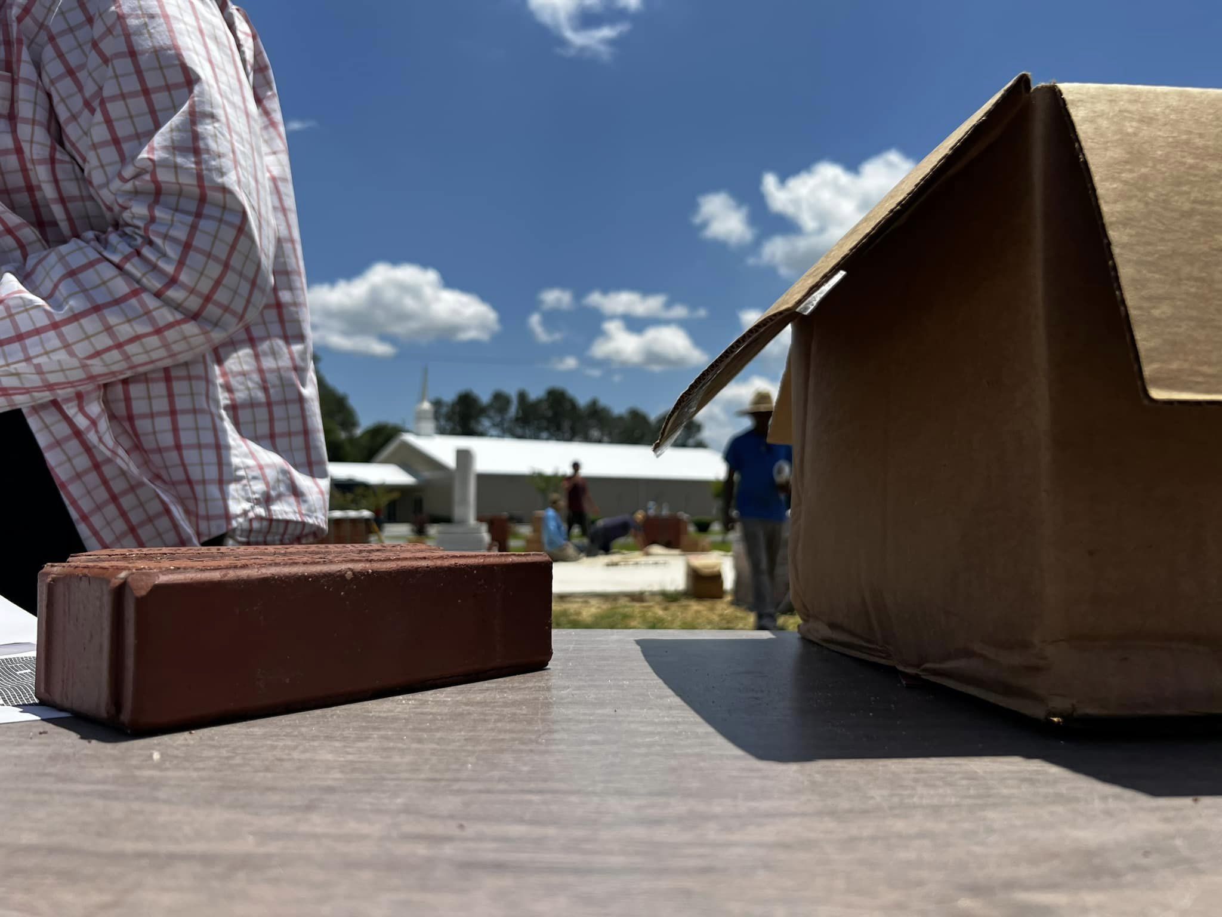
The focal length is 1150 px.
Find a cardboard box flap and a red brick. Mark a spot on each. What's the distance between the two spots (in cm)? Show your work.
Cardboard box flap: at (837, 257), depth ≈ 42.6 cm
Red brick: at (277, 626), depth ≈ 42.3 cm
Difference in the image plane ≈ 24.8 cm
Depth difference = 42.6 - 42.3 = 0.3 cm
Total distance = sqrt(difference in the image plane^2 + depth difference^2) = sqrt(24.8^2 + 0.3^2) = 24.8 cm
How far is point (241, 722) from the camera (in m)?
0.423
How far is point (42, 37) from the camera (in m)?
0.445
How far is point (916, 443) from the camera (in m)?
0.434
